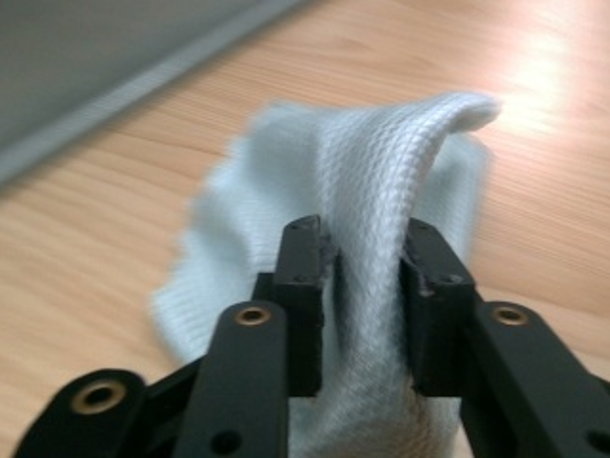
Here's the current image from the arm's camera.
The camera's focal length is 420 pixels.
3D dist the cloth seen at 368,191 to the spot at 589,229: 0.111 m
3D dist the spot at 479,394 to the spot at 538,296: 0.087 m
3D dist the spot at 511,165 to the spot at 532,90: 0.053 m
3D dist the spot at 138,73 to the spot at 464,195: 0.164 m
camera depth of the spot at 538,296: 0.135 m
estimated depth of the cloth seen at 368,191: 0.089 m
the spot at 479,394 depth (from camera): 0.065 m
